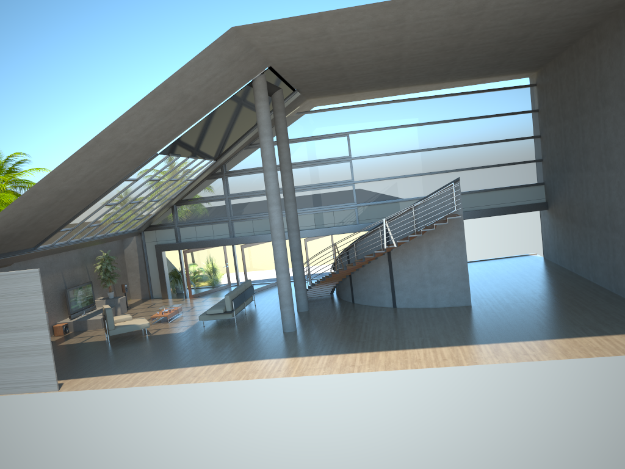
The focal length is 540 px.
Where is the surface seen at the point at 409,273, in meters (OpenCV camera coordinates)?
(2.81, 1.14, 15.73)

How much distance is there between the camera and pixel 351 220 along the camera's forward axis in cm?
2066

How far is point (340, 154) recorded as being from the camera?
2045 cm

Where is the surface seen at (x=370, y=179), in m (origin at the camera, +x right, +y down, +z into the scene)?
(2.20, -2.09, 20.43)

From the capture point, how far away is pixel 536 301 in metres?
14.9

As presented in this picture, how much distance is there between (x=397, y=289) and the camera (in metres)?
16.0

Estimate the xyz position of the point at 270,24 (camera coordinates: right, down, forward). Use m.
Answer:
(-0.83, -4.17, 10.78)

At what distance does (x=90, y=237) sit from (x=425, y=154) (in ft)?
40.5

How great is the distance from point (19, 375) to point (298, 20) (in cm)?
981

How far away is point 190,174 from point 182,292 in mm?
6408

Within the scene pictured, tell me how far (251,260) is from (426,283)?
26.5 feet

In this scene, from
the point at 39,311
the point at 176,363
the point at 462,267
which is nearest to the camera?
the point at 39,311

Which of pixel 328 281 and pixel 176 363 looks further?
pixel 328 281

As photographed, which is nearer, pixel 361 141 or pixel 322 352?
pixel 322 352

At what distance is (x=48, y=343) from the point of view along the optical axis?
11.9 m

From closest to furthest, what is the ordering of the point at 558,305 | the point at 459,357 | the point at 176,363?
the point at 459,357 < the point at 176,363 < the point at 558,305

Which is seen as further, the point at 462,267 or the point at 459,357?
the point at 462,267

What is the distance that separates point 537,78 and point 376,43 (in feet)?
31.8

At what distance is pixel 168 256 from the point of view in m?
41.6

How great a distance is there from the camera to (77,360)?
47.3 ft

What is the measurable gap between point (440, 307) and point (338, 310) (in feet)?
10.2

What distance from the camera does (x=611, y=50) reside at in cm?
1346

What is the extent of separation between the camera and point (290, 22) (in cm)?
1077
